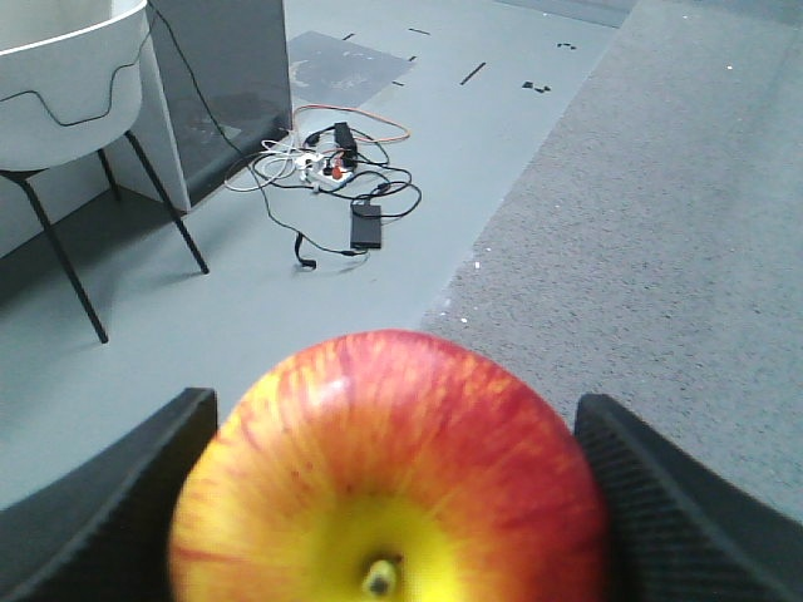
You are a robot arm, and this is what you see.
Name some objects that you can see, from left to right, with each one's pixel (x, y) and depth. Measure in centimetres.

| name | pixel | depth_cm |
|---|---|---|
| white chair | [70, 83] | 131.9 |
| white power strip | [310, 167] | 226.5 |
| black power adapter | [344, 138] | 231.5 |
| black power adapter | [366, 218] | 207.6 |

